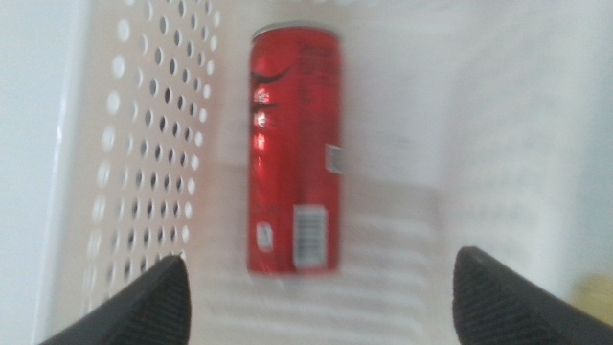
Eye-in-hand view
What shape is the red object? A cylinder
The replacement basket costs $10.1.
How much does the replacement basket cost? $10.1
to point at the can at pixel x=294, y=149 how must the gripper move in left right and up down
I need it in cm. Left by 1.0 centimetres, up by 0.0 centimetres
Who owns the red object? I can't tell who owns it from the photo.
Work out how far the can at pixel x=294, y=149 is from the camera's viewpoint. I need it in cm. 23.5 centimetres
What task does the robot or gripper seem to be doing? Picking up or placing an item
